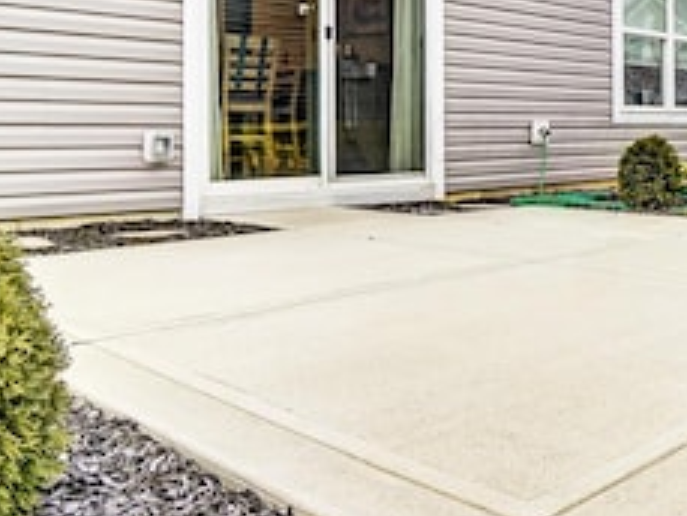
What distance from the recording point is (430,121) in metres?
6.04

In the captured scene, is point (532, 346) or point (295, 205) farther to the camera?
point (295, 205)

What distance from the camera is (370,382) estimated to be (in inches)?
82.9

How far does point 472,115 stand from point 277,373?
4394 millimetres

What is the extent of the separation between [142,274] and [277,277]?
0.50 metres

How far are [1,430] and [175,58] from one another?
3809 millimetres

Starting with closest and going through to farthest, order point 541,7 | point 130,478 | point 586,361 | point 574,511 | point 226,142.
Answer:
point 574,511
point 130,478
point 586,361
point 226,142
point 541,7

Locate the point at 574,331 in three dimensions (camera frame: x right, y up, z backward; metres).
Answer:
(0.65, -0.20, -2.48)

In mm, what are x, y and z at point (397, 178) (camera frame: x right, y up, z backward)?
(377, 544, -6006)

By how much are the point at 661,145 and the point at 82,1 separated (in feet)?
11.6

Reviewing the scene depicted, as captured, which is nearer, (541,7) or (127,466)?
(127,466)

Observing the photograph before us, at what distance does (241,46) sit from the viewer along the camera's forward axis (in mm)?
5373

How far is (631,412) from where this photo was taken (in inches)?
71.9

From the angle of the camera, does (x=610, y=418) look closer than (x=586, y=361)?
Yes

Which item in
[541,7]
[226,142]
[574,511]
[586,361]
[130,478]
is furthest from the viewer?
[541,7]

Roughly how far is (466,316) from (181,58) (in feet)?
9.49

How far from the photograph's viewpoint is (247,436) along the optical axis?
1.78 m

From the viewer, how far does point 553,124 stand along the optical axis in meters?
6.84

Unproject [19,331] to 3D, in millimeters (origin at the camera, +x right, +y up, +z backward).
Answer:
(-471, -99, -1485)

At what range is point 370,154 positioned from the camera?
5.90m

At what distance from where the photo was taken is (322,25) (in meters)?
5.47

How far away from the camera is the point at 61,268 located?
3.63m

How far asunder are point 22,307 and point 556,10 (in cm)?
601
